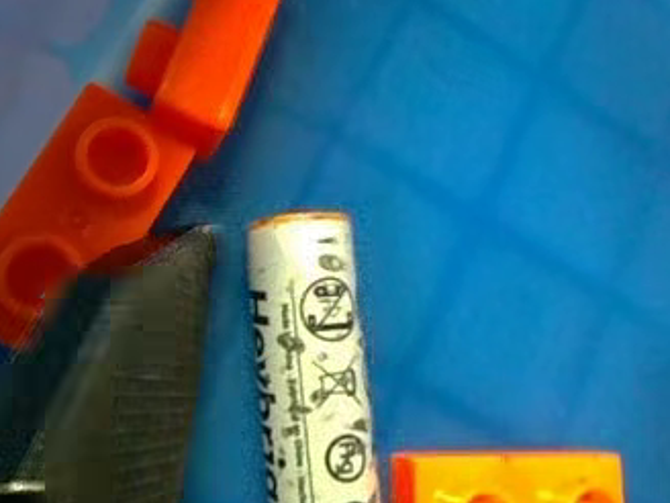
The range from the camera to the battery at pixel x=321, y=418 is 9.8 centimetres.
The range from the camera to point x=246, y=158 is 10.9 centimetres.
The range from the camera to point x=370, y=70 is 11.7 centimetres.
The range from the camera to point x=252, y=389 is 10.4 centimetres.
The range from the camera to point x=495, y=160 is 12.2 centimetres.
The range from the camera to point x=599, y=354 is 12.2 centimetres.
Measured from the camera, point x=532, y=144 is 12.5 centimetres away.
